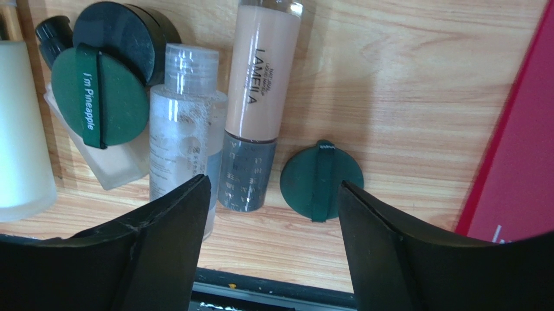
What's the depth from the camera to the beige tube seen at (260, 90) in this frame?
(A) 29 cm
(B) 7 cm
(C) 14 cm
(C) 14 cm
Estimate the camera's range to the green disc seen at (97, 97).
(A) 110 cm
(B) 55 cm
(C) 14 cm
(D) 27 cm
(C) 14 cm
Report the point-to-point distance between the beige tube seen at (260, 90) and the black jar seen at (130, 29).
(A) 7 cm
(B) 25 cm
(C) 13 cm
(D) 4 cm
(A) 7 cm
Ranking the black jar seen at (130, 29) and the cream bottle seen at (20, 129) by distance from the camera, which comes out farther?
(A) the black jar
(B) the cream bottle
(B) the cream bottle
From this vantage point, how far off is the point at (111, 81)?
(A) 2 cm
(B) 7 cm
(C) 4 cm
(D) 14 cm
(D) 14 cm
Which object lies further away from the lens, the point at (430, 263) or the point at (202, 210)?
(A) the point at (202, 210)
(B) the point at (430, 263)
(A) the point at (202, 210)
